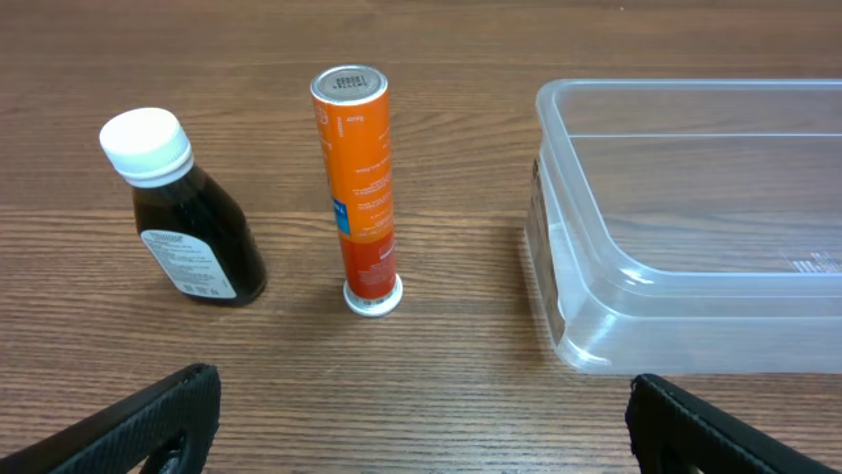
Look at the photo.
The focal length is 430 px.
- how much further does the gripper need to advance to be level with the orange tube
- 3.6 in
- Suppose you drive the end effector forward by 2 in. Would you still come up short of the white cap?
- yes
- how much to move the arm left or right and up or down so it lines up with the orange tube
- left: 1.0 in / up: 0.6 in
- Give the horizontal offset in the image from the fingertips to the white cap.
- left: 4.3 in
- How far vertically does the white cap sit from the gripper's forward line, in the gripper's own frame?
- up: 1.3 in
